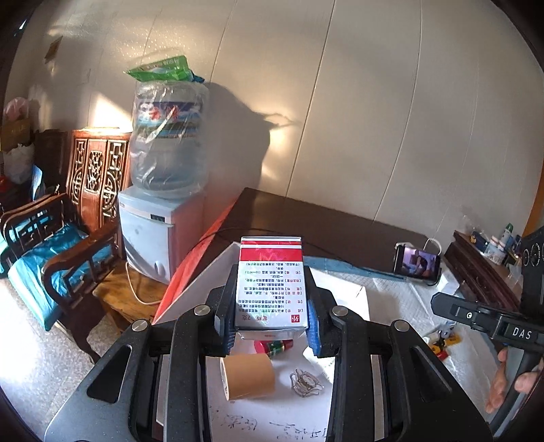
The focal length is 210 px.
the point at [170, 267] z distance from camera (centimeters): 67.5
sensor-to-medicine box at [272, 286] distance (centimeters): 9.1
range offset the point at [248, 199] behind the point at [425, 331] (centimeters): 38.5
